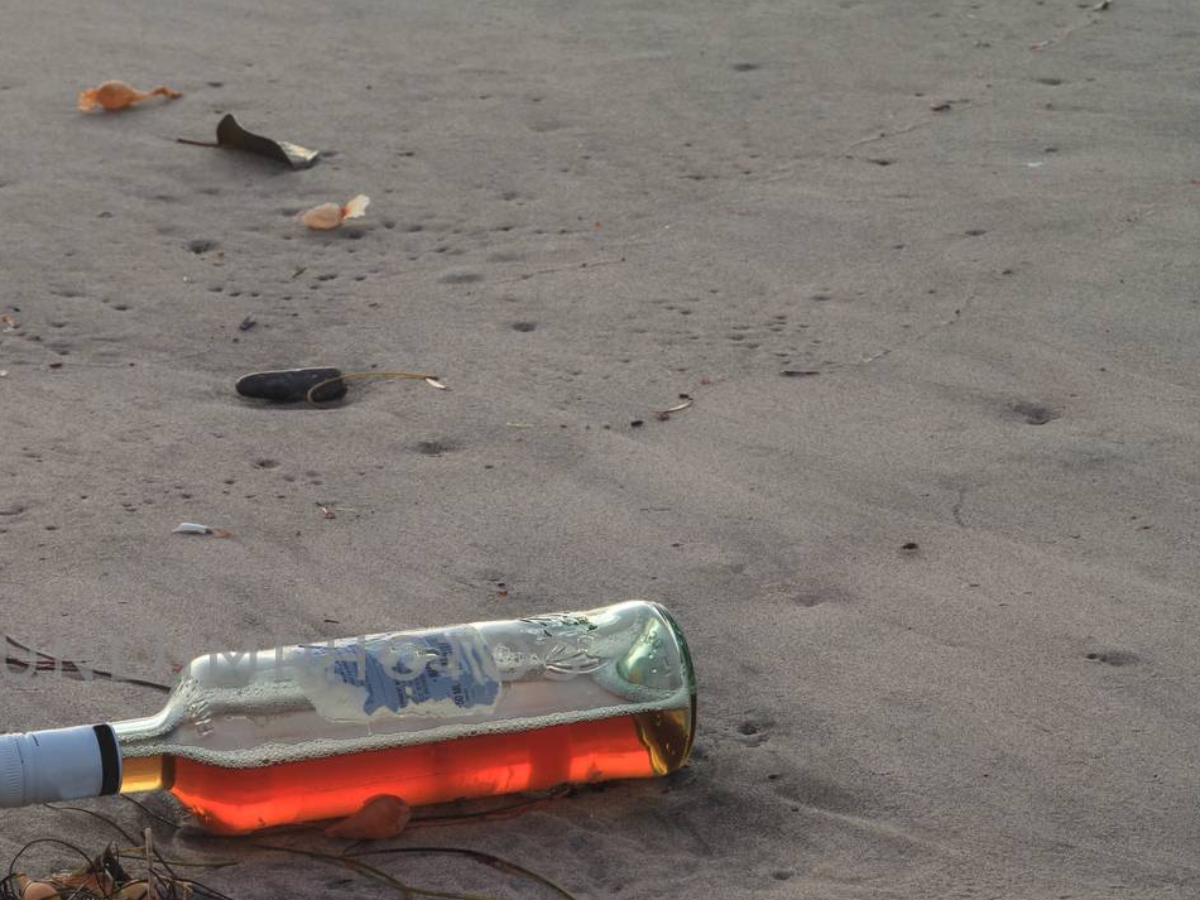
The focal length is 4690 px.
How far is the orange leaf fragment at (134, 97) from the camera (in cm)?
282.2
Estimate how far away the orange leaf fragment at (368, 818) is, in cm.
182.7
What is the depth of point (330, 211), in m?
2.491
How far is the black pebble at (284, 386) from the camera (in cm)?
224.9
